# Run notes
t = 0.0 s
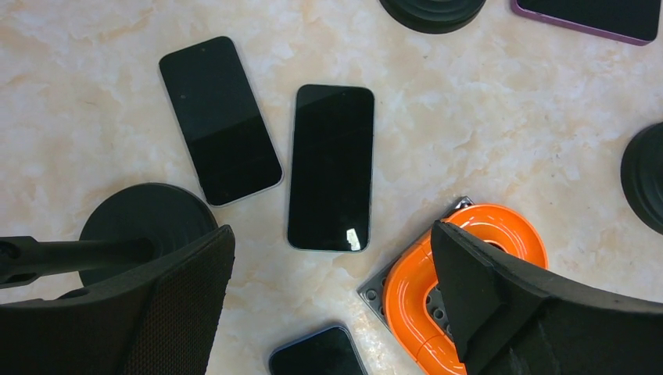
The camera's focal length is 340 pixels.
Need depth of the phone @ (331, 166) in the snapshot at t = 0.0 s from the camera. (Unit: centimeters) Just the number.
29.7
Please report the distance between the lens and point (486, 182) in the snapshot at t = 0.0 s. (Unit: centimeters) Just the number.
30.8
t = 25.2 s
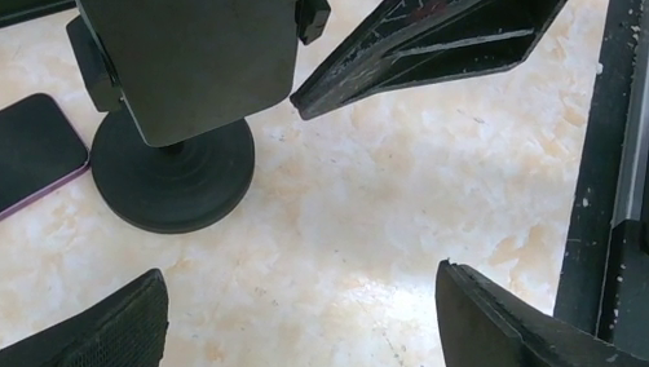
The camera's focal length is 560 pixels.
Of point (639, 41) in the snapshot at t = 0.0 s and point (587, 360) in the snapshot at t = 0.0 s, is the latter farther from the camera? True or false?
False
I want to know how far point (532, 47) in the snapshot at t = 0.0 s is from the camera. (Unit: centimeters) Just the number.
32.9
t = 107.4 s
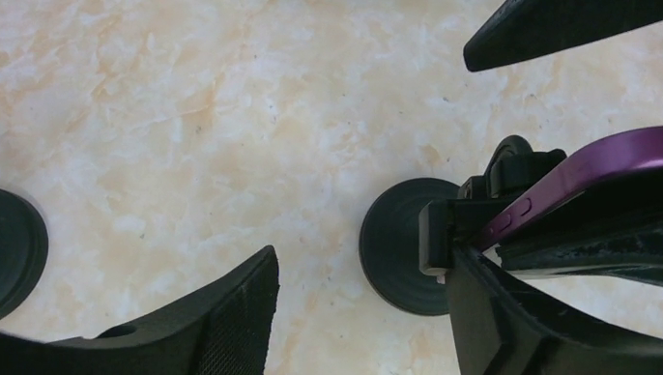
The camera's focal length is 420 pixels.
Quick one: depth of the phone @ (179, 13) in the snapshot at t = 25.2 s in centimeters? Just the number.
17.6
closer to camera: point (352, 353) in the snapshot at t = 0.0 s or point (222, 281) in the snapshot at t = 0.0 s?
point (222, 281) in the snapshot at t = 0.0 s
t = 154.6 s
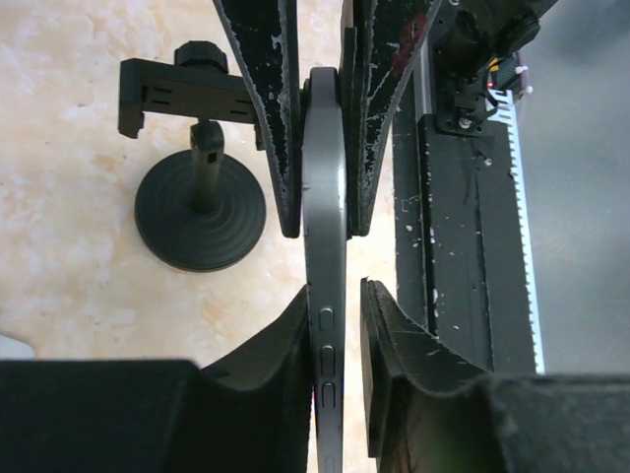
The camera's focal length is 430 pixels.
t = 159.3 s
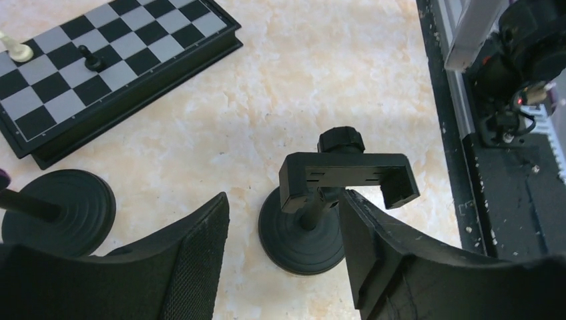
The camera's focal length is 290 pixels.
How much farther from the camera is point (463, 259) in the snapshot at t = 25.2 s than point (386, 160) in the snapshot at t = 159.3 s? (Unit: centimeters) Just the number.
23.9
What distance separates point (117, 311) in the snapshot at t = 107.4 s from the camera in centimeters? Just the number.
33.2
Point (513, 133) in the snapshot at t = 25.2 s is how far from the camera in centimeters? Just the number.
44.3
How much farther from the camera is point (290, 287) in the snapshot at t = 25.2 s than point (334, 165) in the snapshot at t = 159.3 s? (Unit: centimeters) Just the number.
22.2
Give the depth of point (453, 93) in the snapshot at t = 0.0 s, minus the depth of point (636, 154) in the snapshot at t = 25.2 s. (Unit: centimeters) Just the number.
-12.6
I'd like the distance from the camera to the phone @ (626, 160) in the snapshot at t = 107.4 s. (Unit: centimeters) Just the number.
6.8
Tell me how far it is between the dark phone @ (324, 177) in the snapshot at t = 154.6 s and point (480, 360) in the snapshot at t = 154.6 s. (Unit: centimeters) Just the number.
40.9
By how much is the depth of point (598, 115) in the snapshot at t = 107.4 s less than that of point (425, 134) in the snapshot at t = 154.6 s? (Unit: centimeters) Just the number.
10.5
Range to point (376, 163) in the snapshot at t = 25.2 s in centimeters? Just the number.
41.6
